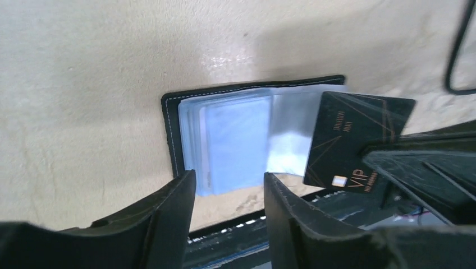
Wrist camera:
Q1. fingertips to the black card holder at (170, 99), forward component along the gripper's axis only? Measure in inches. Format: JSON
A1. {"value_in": 2.0}

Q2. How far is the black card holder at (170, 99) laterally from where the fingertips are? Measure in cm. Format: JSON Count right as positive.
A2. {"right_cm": -4.1}

